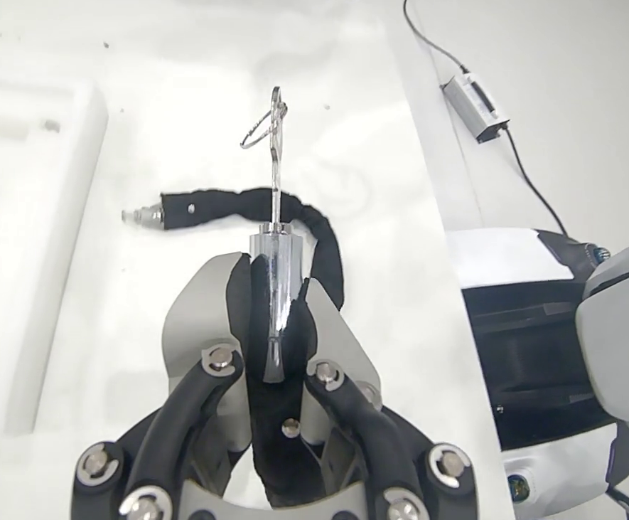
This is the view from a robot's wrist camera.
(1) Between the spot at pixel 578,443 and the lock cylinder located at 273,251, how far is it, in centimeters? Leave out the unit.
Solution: 82.2
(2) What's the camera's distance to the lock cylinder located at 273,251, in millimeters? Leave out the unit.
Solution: 111
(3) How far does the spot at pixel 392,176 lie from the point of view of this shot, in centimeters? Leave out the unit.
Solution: 40.8
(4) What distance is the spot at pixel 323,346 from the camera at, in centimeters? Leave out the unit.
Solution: 9.4
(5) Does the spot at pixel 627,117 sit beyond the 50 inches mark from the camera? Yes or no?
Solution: yes
